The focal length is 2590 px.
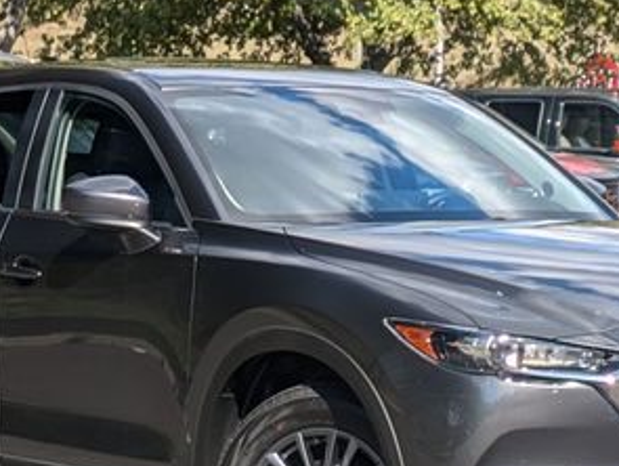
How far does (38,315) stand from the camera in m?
8.77

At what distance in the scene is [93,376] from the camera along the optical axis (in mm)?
8557

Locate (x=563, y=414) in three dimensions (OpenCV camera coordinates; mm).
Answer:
(715, 511, 7276)

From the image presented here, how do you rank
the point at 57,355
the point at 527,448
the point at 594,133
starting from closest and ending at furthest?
the point at 527,448, the point at 57,355, the point at 594,133

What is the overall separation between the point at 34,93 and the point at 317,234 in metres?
1.64

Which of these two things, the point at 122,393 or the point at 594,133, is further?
the point at 594,133

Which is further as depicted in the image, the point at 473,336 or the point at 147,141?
the point at 147,141

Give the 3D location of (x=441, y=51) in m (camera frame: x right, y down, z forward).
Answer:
(1.87, -2.57, 36.70)

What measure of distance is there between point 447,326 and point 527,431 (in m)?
0.38

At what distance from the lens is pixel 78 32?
120ft

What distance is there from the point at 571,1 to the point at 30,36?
30879 millimetres

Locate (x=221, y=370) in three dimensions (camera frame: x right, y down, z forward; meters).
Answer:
(-0.27, 0.43, 8.05)

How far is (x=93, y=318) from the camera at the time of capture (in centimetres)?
854

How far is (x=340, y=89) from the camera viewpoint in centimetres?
919

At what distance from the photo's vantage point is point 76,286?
8.64 m

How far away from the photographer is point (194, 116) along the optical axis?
8718 millimetres

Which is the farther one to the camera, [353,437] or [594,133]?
[594,133]

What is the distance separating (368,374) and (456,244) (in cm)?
62

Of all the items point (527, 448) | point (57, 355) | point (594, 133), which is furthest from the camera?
point (594, 133)

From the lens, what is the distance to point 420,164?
886 cm

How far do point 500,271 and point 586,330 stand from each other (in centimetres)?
41

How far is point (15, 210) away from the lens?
9087mm

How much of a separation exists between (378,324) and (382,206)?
1.03 metres
